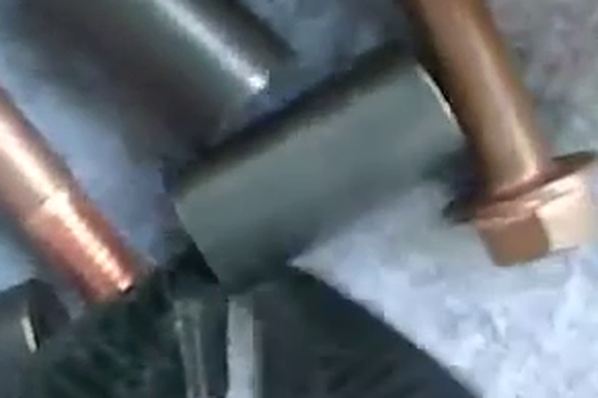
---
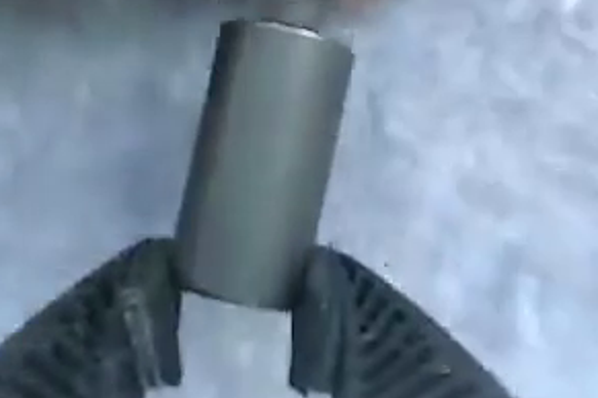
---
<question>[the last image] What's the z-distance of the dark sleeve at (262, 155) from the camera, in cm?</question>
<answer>approximately 11.5 cm</answer>
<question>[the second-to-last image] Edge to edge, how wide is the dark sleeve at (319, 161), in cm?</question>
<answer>approximately 1.6 cm</answer>
